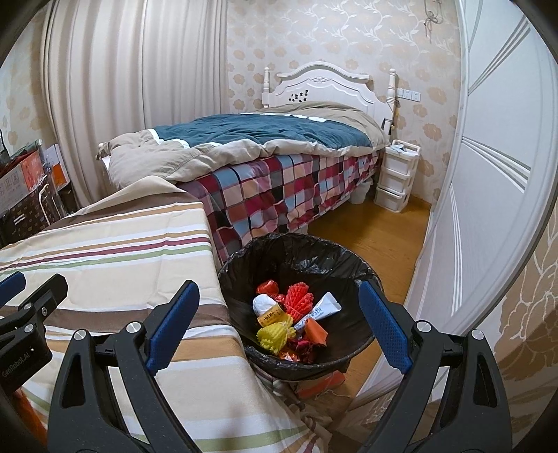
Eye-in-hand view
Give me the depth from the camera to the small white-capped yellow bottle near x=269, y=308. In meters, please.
0.361 meters
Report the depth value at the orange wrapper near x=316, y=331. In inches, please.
12.8 inches
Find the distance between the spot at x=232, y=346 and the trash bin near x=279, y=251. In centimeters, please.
26.1 centimeters
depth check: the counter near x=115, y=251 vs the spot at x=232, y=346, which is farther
The counter near x=115, y=251
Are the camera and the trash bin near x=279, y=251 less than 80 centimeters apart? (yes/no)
Yes
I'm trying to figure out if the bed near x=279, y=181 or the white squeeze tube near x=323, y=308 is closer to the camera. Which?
The white squeeze tube
